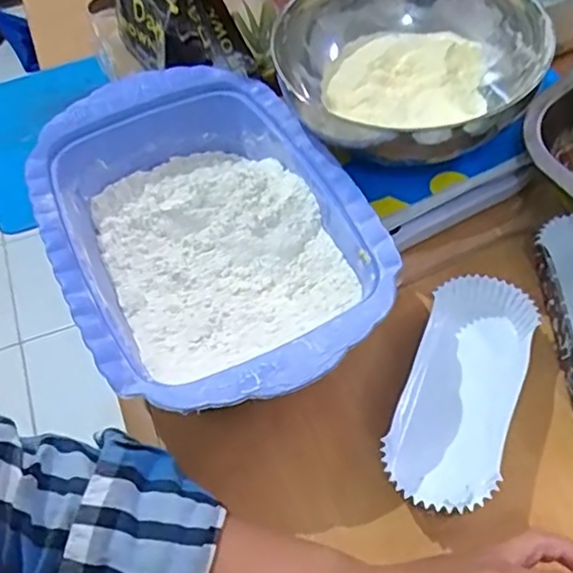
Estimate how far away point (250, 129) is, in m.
0.371
